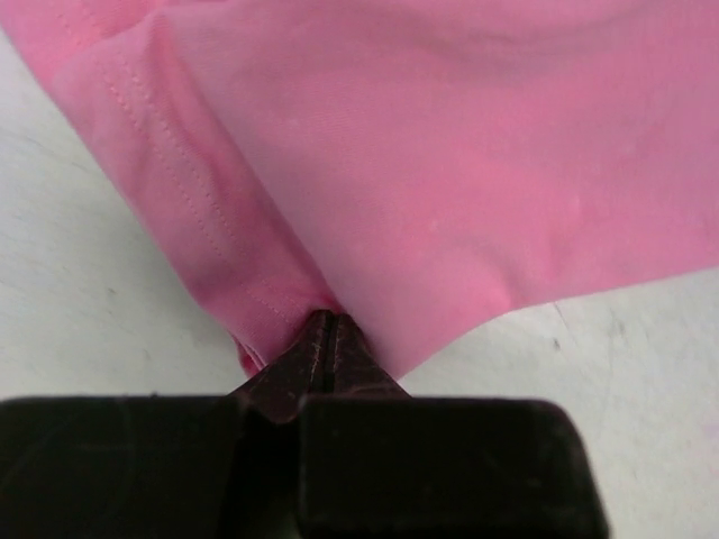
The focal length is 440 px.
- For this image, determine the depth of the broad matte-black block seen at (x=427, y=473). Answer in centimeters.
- Roughly 3.1 centimeters from the viewpoint.
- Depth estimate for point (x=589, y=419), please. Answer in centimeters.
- That's 15.1 centimeters.
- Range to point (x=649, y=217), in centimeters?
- The camera is 12.2 centimeters from point (x=649, y=217).
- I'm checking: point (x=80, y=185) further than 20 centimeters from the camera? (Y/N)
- N
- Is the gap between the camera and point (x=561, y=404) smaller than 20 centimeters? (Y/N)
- Y
